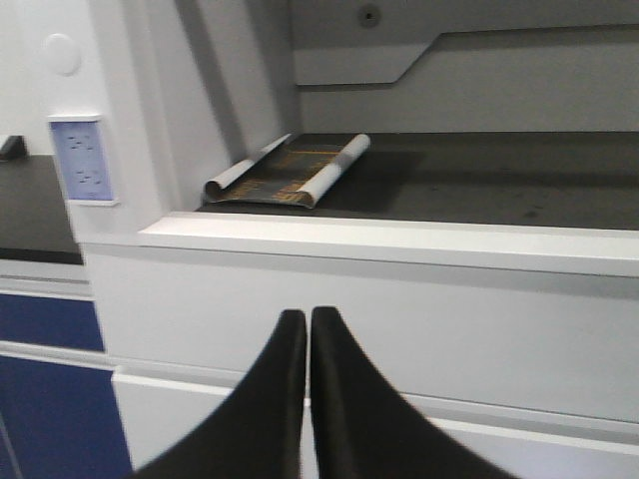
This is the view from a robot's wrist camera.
(1) What is the distance between the spot at (x=515, y=397) and the spot at (x=585, y=169), measured point to point? In cm, please.
Solution: approx. 46.8 cm
(2) From this vantage point, how far off is the spot at (x=37, y=387)? In cm, please.
Solution: approx. 99.3 cm
(3) Range to the spot at (x=545, y=59)? In cm, please.
Solution: approx. 114.0 cm
(4) Is the spot at (x=570, y=136) or the spot at (x=238, y=329) the nearer one?
Solution: the spot at (x=238, y=329)
